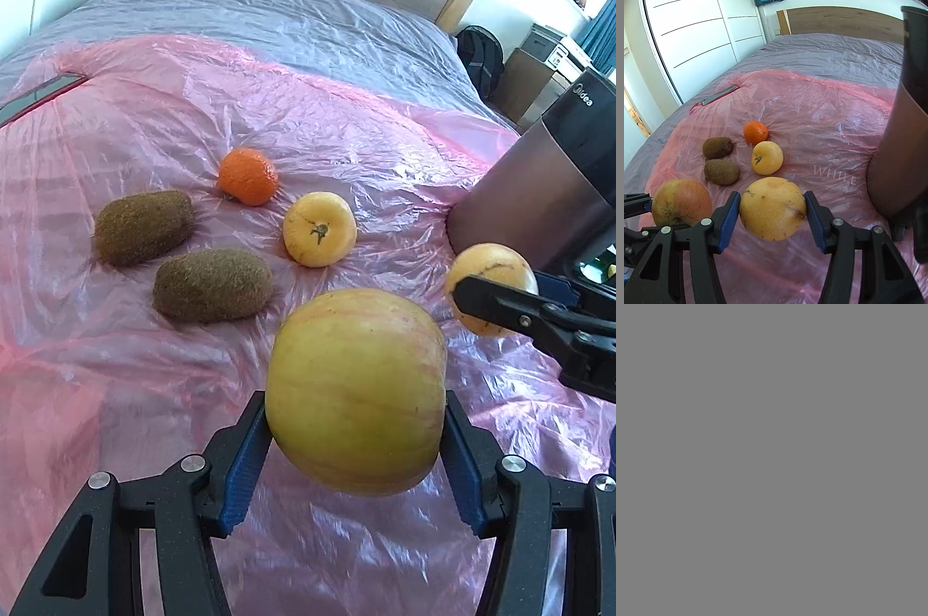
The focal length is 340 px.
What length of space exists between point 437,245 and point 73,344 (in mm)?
296

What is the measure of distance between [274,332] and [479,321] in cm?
11.3

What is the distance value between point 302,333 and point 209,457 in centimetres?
4.3

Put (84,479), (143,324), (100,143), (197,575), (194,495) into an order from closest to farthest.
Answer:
(197,575) → (194,495) → (84,479) → (143,324) → (100,143)

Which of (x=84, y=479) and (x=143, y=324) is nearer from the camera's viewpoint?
(x=84, y=479)

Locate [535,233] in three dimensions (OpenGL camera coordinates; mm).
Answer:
(196, 67, -239)

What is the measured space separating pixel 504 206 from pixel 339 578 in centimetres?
30.8

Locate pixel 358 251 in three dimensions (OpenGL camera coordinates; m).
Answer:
(0.038, 0.043, -0.250)

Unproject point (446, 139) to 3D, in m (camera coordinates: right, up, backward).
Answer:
(0.202, 0.257, -0.431)

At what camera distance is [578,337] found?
8.5 cm

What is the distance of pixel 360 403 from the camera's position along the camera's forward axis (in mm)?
78

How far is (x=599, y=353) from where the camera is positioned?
0.079 meters

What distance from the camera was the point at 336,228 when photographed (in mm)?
222

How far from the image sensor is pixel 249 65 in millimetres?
360

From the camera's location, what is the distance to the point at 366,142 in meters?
0.325

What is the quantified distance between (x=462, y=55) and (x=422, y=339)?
1.879m

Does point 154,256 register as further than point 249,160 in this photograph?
No

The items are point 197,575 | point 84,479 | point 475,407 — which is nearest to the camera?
point 197,575

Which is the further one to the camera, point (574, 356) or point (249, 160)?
point (249, 160)

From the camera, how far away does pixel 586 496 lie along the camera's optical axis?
5.0cm

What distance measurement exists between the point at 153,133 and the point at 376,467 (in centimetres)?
29.1

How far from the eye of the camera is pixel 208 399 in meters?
0.152

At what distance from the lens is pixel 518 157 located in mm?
236
